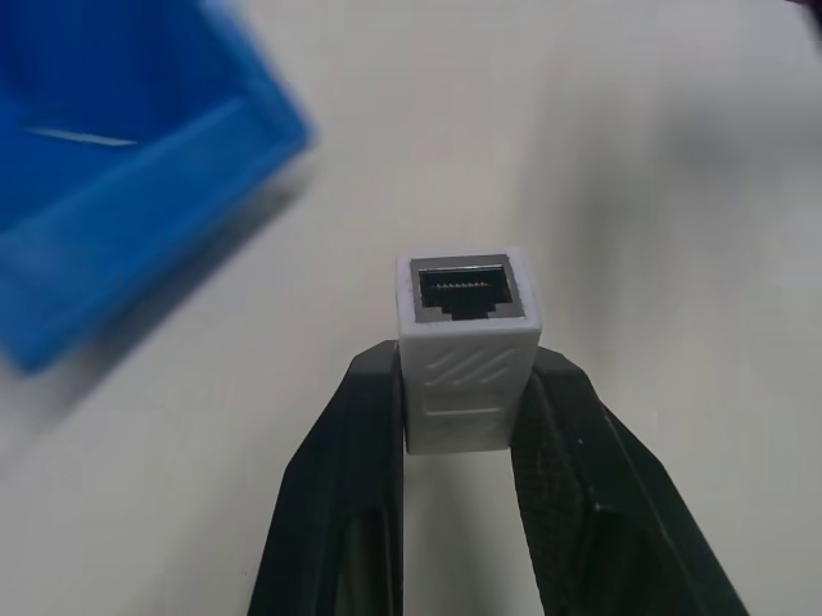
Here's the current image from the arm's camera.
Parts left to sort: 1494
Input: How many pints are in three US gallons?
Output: 24 pints
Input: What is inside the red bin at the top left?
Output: The bin at the top left is blue, not red, and a thin pale object seems to be in it.
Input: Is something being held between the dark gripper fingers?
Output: Yes, a small white part.
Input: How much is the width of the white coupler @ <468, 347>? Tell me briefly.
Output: 2.0 centimeters wide.
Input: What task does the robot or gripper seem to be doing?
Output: It seems to be picking up and moving a small part with a socket in its end, perhaps to sort it into a bin.
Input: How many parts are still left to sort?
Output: There are 1494 parts left to sort.
